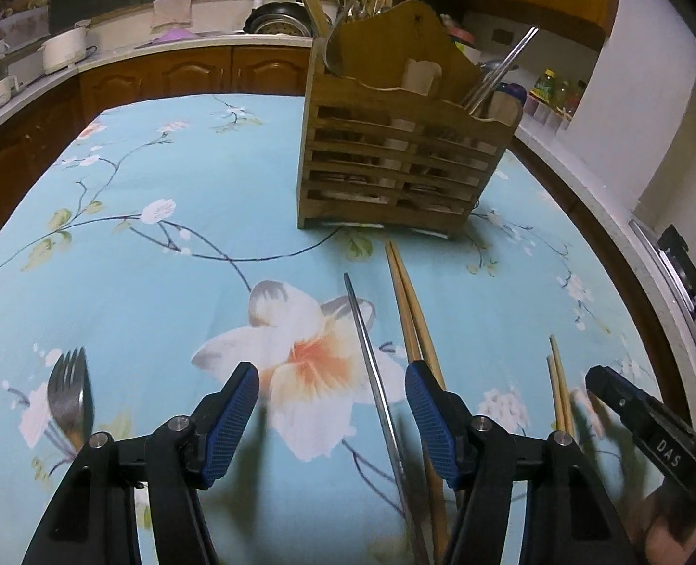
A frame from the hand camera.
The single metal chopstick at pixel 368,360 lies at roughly 16 centimeters from the camera.
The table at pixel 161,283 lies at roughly 16 centimeters from the camera.
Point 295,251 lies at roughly 20 centimeters from the camera.
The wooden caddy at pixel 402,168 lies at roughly 19 centimeters from the camera.
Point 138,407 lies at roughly 11 centimeters from the camera.
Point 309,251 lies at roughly 21 centimeters from the camera.
